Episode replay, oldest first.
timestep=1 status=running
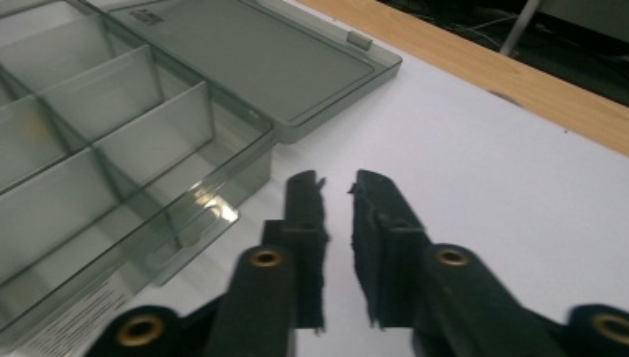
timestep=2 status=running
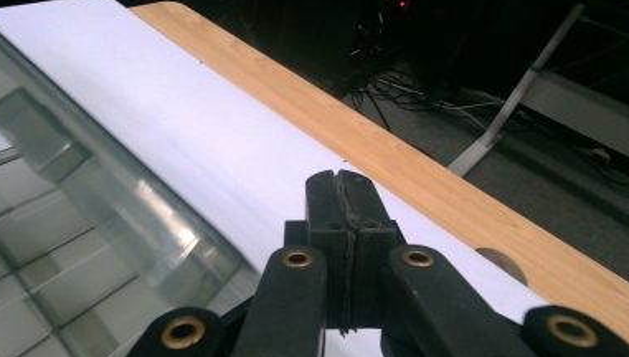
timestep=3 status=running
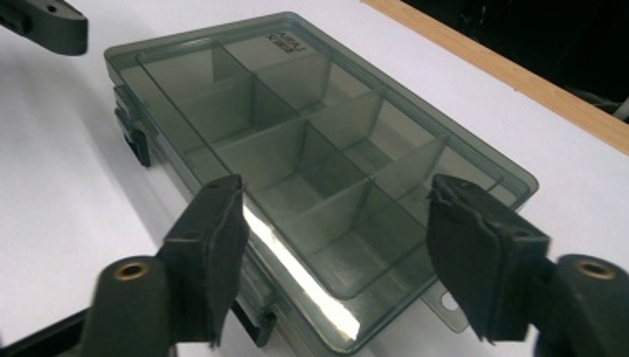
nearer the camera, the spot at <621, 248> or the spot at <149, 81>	The spot at <149, 81>
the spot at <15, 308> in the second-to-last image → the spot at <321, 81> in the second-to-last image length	152 cm
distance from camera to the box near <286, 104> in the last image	19 cm
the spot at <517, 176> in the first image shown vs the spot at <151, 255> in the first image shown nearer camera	The spot at <151, 255> in the first image shown
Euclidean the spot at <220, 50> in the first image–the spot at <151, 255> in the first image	19 cm
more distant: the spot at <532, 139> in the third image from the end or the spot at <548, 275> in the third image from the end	The spot at <532, 139> in the third image from the end
